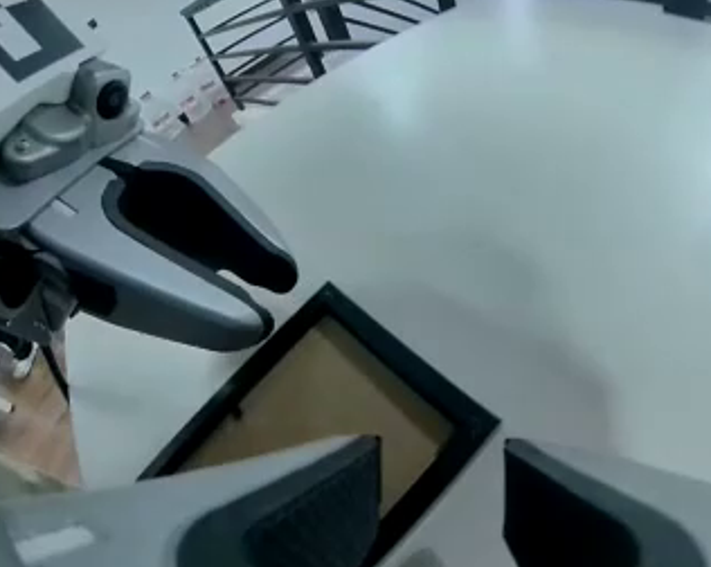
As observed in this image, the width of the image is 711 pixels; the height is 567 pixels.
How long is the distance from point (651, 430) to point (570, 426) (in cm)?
3.3

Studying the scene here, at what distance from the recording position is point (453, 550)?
10.5 cm

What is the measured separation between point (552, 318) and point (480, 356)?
0.038 m

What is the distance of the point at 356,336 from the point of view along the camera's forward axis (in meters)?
0.174

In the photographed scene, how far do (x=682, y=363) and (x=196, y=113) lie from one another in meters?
4.009

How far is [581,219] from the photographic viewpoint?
0.157 m

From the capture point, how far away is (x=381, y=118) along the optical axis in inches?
11.59

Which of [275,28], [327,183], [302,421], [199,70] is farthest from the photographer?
[199,70]

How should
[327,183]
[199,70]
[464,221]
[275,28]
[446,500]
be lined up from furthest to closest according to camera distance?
[199,70]
[275,28]
[327,183]
[464,221]
[446,500]

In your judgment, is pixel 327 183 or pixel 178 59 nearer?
pixel 327 183

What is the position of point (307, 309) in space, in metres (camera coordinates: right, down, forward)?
(-0.027, 0.015, 0.196)

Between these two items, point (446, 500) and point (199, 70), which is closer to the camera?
point (446, 500)

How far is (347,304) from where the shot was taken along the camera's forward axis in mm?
187

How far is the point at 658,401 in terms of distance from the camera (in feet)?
0.320

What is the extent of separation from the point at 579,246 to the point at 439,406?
108 mm

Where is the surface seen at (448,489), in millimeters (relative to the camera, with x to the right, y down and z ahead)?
(33, 81, 117)

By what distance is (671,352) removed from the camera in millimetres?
103

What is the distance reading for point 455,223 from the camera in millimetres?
190

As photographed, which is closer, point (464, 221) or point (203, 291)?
point (203, 291)

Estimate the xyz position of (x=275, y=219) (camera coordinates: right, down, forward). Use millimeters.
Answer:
(-61, -48, 259)

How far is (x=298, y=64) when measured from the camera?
2.661 m

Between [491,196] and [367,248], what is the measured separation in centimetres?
8.3

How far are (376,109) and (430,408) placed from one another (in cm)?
27.9
